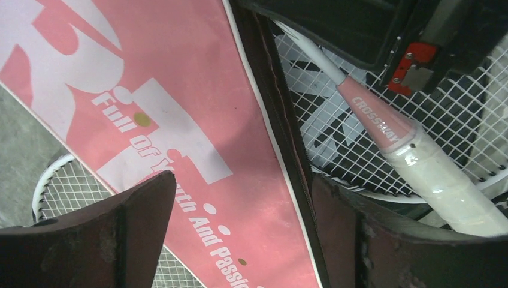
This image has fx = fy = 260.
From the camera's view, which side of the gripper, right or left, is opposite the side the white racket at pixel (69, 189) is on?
Right
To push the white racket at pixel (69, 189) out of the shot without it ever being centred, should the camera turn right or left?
Right
